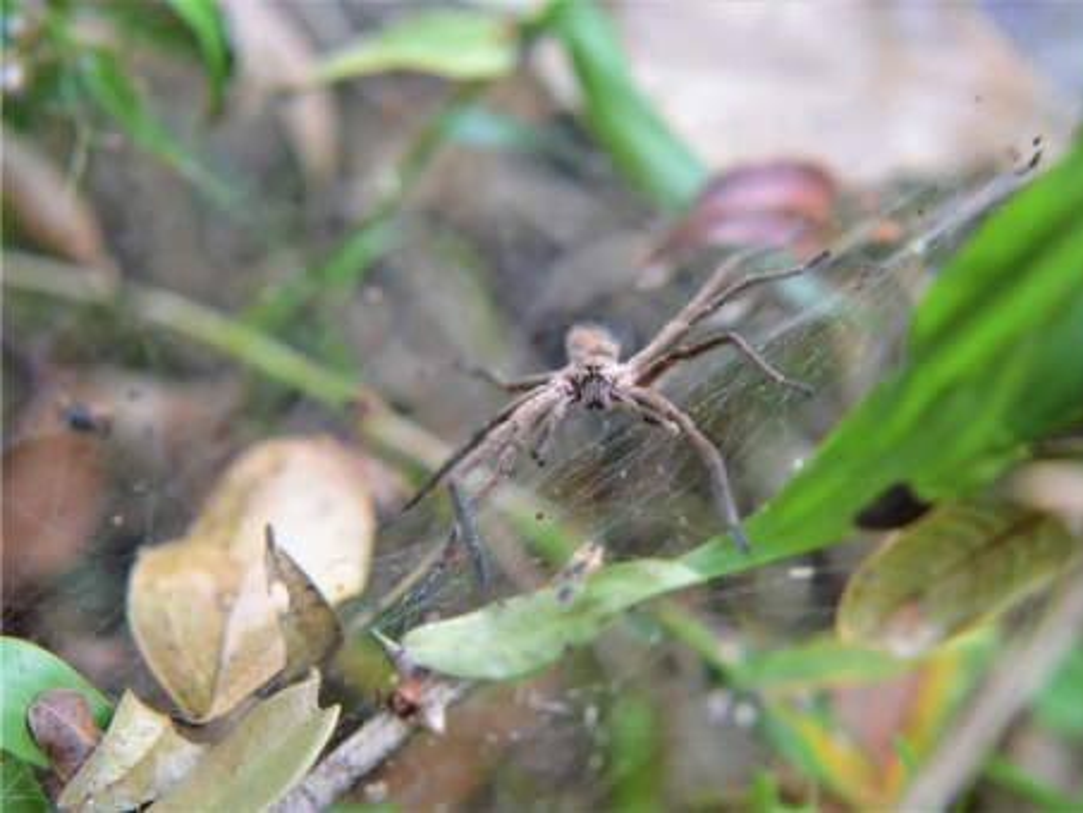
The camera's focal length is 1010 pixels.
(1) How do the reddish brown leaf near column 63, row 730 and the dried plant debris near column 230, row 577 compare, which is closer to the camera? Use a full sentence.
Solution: For the reddish brown leaf near column 63, row 730 versus the dried plant debris near column 230, row 577, closer to the camera is the reddish brown leaf.
